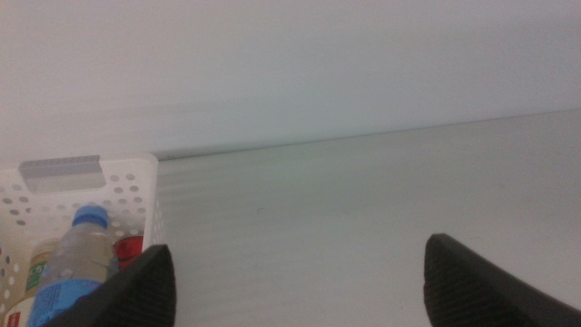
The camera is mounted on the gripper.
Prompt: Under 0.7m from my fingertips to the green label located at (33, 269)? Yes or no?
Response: yes

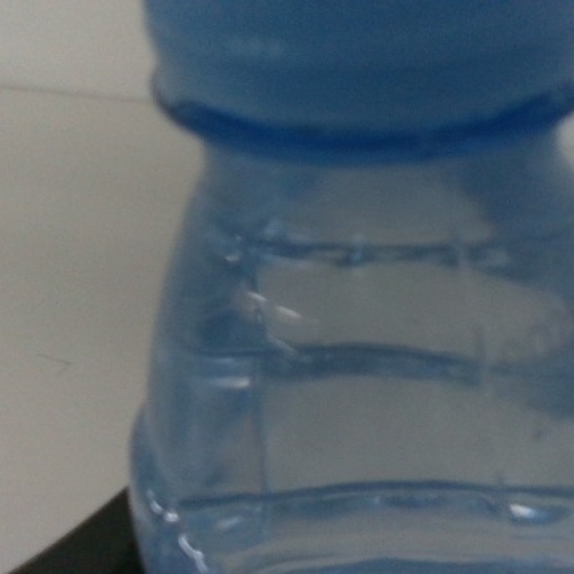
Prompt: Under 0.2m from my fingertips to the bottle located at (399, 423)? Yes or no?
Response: yes

